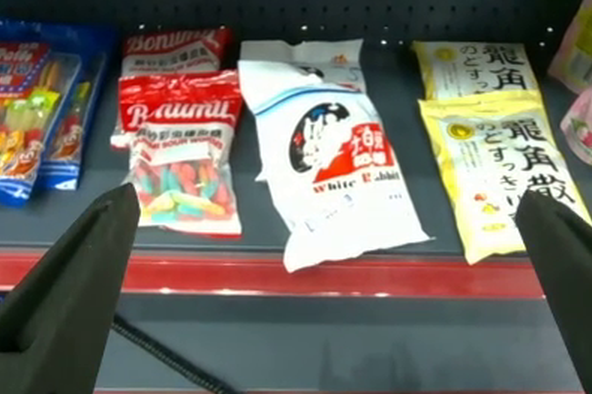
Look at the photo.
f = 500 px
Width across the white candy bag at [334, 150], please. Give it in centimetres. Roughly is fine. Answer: ~12 centimetres.
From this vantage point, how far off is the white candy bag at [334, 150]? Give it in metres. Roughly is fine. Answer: ~0.45 metres.
